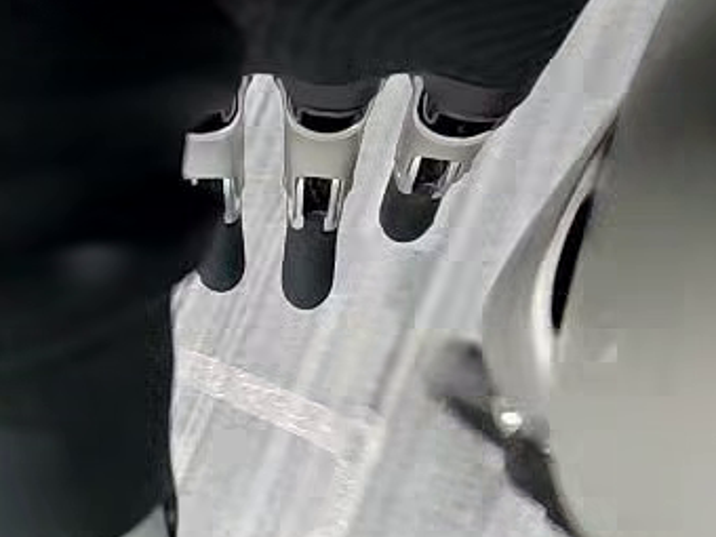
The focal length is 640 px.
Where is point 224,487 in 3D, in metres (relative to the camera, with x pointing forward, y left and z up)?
(0.604, 0.132, -0.217)

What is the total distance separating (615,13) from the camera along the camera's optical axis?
617mm

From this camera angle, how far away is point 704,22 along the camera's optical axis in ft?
0.366

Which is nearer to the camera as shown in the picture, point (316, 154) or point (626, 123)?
point (626, 123)

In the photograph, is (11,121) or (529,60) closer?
(11,121)

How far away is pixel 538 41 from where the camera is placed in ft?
0.296

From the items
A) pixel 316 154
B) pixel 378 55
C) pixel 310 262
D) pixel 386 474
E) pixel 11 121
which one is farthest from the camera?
pixel 386 474

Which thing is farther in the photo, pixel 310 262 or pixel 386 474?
pixel 386 474

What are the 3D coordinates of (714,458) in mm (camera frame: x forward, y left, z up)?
(79, -41, -22)

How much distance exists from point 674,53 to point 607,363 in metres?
0.056

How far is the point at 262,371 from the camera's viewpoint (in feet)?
2.056

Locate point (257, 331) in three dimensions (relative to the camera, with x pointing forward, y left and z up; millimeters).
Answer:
(642, 103, -64)

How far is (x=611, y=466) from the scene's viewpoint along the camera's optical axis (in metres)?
0.092

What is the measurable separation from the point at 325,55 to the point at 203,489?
60.3cm

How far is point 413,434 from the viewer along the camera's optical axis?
1.845 ft

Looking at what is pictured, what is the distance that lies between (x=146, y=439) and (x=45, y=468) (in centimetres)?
1.1

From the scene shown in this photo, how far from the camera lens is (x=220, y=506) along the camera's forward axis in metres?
0.600

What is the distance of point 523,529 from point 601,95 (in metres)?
0.371

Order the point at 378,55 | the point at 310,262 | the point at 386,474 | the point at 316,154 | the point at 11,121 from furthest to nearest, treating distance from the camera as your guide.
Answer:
the point at 386,474 → the point at 310,262 → the point at 316,154 → the point at 378,55 → the point at 11,121

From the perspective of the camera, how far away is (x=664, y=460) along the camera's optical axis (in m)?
0.084

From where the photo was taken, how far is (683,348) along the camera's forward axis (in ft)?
0.263

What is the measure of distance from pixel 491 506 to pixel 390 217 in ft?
1.333

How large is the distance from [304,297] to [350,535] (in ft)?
1.418
